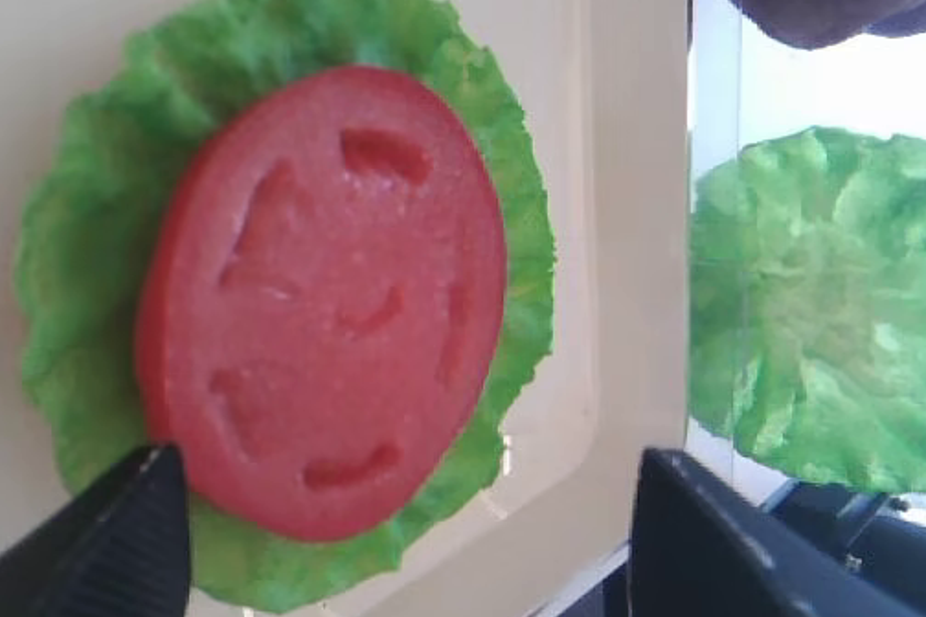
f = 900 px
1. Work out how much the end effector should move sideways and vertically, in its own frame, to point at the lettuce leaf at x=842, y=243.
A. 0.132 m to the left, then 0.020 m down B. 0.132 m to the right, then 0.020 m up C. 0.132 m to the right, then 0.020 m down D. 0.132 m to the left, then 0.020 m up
C
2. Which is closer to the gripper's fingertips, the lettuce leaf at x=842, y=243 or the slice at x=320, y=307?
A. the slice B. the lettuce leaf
A
